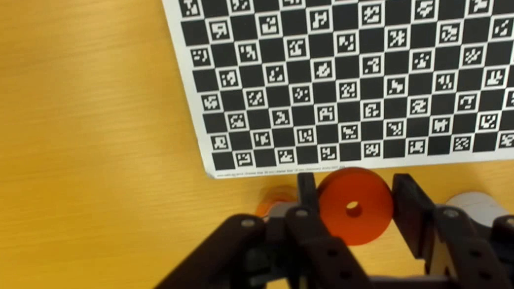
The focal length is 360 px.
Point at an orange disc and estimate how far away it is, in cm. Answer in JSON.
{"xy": [354, 193], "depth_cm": 16.2}
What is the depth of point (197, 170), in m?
0.360
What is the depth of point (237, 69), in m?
0.303
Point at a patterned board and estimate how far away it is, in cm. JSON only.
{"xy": [357, 66], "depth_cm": 29.8}
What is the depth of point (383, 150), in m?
0.334
